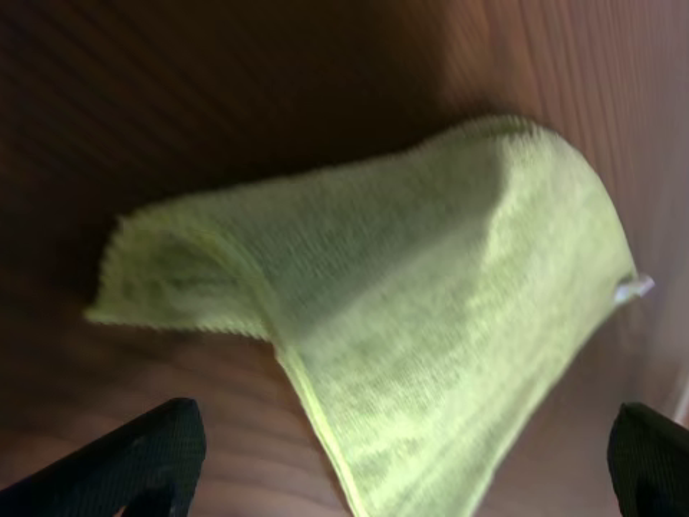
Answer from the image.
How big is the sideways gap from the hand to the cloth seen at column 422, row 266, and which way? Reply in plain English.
Best guess: 0.6 centimeters to the right.
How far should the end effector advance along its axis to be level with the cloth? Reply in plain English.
4.6 centimeters forward.
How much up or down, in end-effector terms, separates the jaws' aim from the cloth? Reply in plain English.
Shift 1.3 centimeters up to line up.
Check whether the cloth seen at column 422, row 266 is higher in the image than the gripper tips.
Yes.
